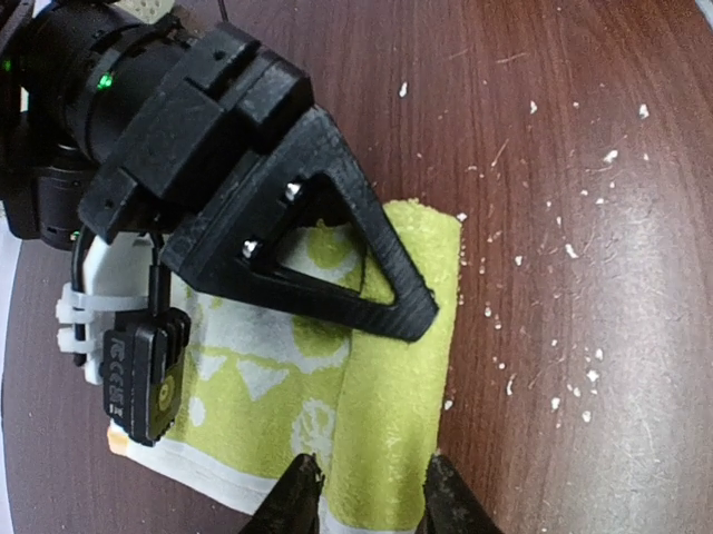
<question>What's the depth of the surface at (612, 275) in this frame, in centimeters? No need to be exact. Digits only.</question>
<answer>12</answer>
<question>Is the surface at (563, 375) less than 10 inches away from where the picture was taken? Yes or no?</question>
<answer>Yes</answer>
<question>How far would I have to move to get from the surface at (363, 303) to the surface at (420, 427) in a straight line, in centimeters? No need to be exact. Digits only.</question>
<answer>5</answer>
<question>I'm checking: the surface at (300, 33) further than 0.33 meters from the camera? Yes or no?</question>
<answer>No</answer>
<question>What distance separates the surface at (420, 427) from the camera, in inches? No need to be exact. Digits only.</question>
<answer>5</answer>
